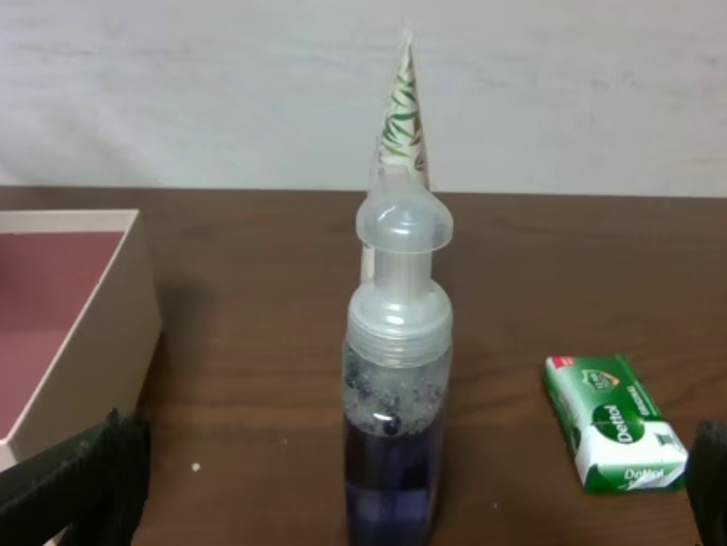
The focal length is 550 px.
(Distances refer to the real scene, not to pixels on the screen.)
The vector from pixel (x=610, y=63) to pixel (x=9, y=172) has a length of 639 mm.
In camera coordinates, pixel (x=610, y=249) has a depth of 513 mm.
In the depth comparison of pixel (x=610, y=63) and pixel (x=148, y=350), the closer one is pixel (x=148, y=350).
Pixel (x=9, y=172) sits 601 mm from the camera.
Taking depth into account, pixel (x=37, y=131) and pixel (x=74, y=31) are 115 mm apart.
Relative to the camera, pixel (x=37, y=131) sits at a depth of 577 mm.
